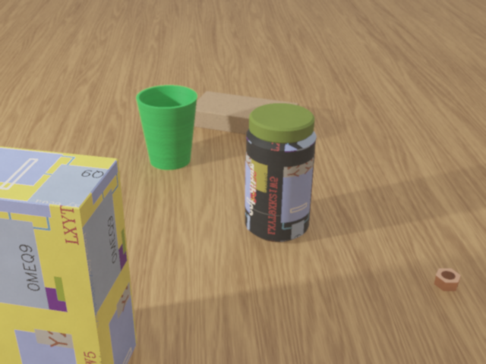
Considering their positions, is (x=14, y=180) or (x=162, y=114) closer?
(x=14, y=180)

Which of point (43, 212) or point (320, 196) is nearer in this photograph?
point (43, 212)

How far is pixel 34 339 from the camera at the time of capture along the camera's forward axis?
41.2 centimetres

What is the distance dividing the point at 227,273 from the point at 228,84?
46.2 cm

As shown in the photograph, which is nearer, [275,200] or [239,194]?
[275,200]

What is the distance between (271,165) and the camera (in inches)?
21.83

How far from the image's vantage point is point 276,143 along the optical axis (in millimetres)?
547

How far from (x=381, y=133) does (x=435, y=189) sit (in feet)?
0.478

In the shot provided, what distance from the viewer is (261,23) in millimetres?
1245

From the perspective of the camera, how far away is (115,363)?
17.24 inches

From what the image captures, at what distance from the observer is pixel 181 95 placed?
730 millimetres

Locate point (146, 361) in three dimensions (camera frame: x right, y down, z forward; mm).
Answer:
(-73, 136, 469)

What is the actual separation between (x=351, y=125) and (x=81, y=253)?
0.541 metres

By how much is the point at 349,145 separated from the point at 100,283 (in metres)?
0.464

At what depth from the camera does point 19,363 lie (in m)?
0.428

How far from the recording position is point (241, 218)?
0.639 meters

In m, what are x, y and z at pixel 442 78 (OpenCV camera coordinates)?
(0.319, -0.166, 0.992)

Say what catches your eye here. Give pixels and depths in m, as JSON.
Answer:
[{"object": "nut", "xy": [447, 279], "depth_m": 0.555}]
